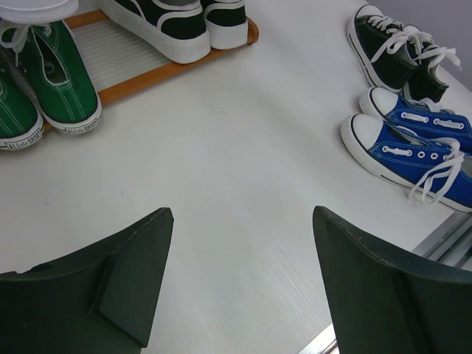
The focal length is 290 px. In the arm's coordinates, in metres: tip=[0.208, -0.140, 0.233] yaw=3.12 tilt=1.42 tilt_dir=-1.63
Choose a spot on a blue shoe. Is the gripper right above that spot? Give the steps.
Blue shoe: at (431, 167)
Where the gripper would land: (207, 290)
Error right in the image ≈ 0.323 m
Error up in the image ≈ 0.175 m
Image right, in the arm's axes = (cos(yaw), sin(yaw)) = (cos(3.12), sin(3.12)) = (-1.000, 0.022)
Image up, in the arm's axes = (-sin(yaw), cos(yaw)) = (-0.022, -1.000)
Move = error right × image right + error up × image up = 0.323 × (-1.000, 0.022) + 0.175 × (-0.022, -1.000) = (-0.327, -0.168) m
Goal = tip + move = (0.208, -0.140) + (-0.327, -0.168) = (-0.119, -0.308) m
Distance to move = √((-0.327)² + (-0.168)²) = 0.368 m
Lined up (within 0.02 m)? 0.368 ≥ 0.02, so no
